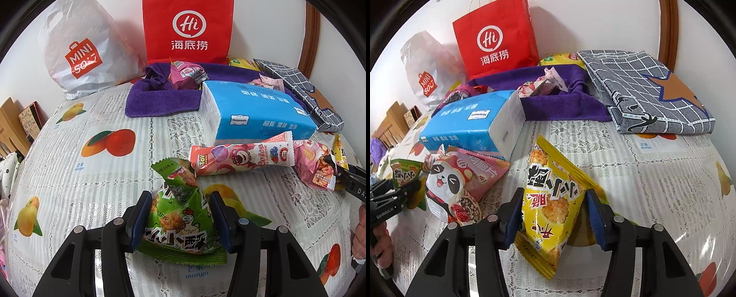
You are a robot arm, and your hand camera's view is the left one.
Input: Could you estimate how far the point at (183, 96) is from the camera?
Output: 18.7 cm
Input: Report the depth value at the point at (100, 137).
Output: 17.9 cm
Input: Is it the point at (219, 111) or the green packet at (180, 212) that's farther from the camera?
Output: The point at (219, 111)
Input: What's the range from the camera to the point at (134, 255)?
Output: 8.8 cm
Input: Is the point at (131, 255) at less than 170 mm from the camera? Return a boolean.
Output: True
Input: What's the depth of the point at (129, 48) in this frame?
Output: 26.6 cm
